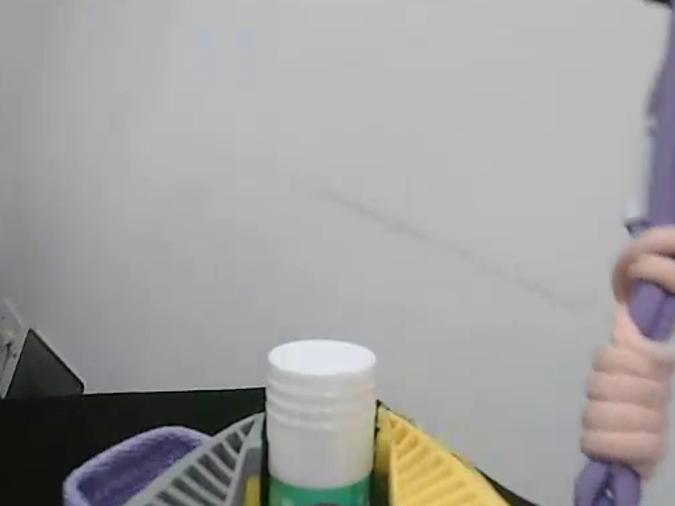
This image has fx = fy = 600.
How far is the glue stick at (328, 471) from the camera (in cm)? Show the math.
Actual size ≈ 2.1 cm
Edges: (269, 471), (370, 471)
Apparent size = 370 − 269 = 101 px
Distance from the camera = focal length × actual size ÷ apparent size = 600 × 2.1 ÷ 101 = 12.5 cm
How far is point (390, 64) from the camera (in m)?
0.837
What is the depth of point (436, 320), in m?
0.739
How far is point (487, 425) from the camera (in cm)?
68.2
